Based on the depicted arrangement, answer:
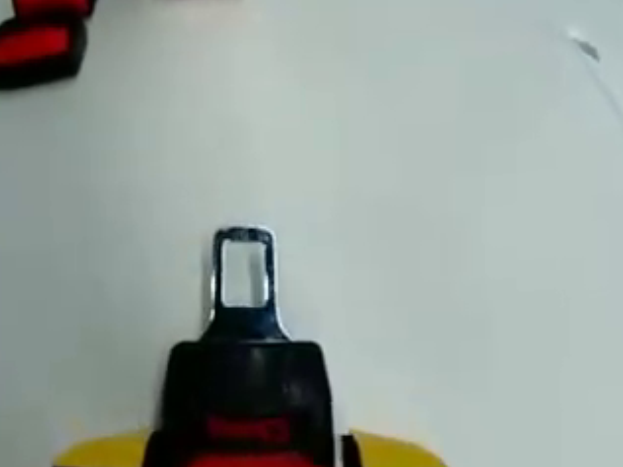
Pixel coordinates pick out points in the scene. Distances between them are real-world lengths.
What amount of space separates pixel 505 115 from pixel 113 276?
23.2 cm

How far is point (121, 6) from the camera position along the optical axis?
8.41 inches

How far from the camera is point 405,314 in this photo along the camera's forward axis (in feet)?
0.520

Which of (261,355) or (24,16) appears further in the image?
(24,16)

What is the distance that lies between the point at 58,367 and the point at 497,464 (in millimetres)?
173

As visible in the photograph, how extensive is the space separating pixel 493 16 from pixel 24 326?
38.5 centimetres

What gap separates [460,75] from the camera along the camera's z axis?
239mm

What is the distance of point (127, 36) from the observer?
0.658 feet

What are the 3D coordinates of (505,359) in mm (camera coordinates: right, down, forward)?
(85, 51, 159)

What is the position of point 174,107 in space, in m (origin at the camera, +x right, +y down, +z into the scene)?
(-0.062, -0.060, 0.182)

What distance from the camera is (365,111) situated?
0.669 feet

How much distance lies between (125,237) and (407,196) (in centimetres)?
12.1

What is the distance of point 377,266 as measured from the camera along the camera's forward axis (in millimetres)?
165

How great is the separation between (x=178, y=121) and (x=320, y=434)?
14.3cm

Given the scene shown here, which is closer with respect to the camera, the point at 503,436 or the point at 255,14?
the point at 503,436

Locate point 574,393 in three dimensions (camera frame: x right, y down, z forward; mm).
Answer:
(129, 71, 160)

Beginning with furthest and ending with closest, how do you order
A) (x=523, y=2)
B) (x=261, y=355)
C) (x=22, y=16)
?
(x=523, y=2) → (x=22, y=16) → (x=261, y=355)

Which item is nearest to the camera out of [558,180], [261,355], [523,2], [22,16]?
[261,355]

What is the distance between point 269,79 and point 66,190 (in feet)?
0.367

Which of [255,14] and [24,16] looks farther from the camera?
[255,14]

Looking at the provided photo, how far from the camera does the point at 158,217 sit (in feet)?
0.506

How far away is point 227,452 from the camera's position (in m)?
0.104

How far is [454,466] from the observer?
0.135 meters
